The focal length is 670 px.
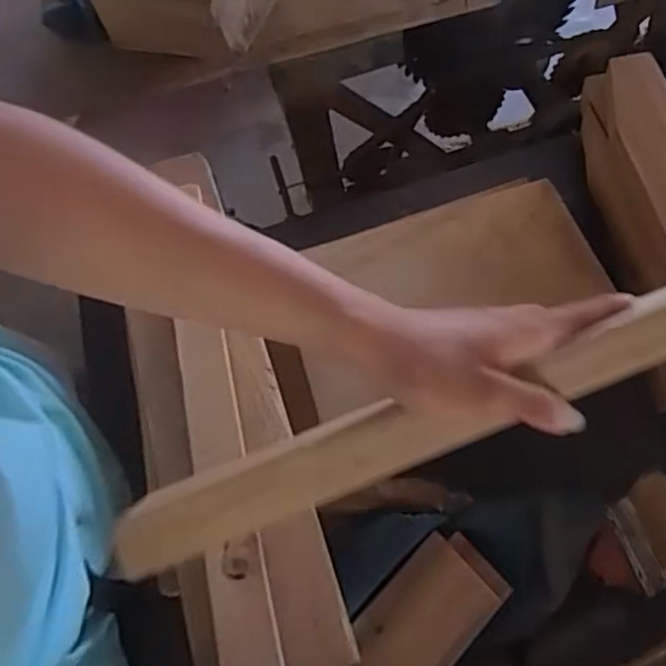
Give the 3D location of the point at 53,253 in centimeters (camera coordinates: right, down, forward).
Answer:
(-14.1, -4.6, 38.3)

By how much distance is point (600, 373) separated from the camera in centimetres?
37.4

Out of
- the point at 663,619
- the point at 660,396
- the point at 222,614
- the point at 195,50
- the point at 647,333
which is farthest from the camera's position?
the point at 195,50

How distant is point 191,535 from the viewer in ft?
1.300

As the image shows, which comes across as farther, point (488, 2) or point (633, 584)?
point (488, 2)

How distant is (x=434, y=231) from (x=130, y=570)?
0.355 meters

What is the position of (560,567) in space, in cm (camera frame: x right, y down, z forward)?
(17.2, 17.1, 51.6)

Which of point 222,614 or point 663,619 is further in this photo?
point 663,619

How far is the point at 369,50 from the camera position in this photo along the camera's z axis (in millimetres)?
780

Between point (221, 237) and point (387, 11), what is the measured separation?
51.1 centimetres

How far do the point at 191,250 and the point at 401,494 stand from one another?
26.1cm

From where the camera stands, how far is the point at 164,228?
1.199 feet

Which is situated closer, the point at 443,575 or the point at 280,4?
the point at 443,575

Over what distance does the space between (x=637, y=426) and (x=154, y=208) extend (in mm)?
450

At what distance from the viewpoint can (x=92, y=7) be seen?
0.726 metres

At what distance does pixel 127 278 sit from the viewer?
1.269ft

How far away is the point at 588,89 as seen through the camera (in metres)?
0.660

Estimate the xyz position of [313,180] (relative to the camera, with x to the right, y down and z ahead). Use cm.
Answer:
(-2.4, -20.0, 86.8)

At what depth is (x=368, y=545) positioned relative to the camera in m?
0.539

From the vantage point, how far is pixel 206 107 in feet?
6.704

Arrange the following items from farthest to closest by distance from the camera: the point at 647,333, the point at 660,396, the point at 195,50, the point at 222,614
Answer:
the point at 195,50
the point at 660,396
the point at 222,614
the point at 647,333

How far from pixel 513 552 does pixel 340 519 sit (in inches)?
5.22
